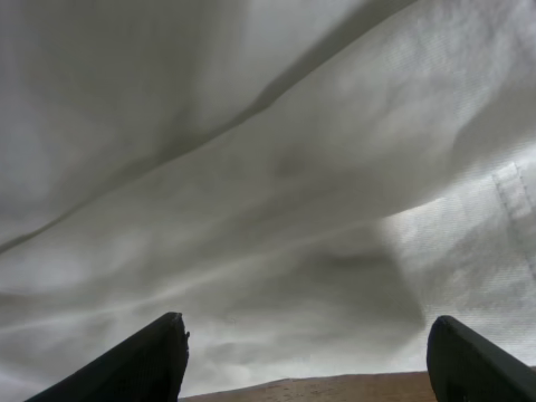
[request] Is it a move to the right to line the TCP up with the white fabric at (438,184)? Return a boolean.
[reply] true
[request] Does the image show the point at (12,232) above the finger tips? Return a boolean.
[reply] true
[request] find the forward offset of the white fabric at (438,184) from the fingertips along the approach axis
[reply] 33 mm
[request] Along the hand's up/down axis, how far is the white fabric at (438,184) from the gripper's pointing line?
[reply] 28 mm up
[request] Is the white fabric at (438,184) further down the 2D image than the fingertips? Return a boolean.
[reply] false
